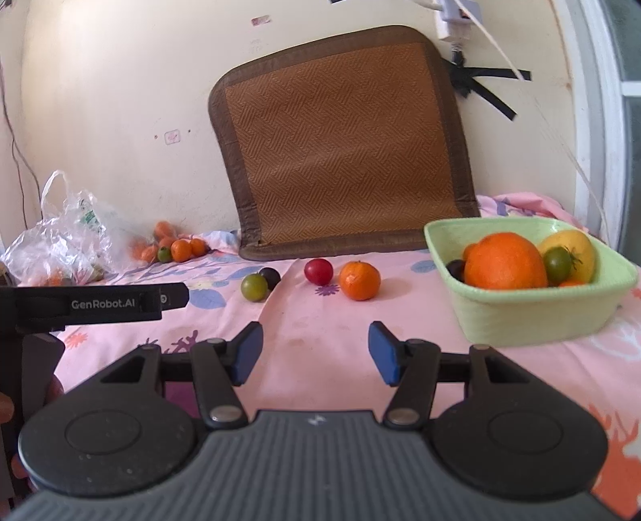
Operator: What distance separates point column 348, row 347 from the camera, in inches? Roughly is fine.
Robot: Its depth is about 8 inches.
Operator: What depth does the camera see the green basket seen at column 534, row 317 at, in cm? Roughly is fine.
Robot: The camera is 15 centimeters from the green basket seen at column 534, row 317.
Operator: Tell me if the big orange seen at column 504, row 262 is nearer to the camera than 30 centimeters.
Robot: Yes
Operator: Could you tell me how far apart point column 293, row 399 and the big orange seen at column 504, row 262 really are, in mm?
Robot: Estimated: 160 millimeters.
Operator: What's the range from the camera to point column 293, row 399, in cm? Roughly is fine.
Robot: 17 centimeters.
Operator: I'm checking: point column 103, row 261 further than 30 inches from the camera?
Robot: No
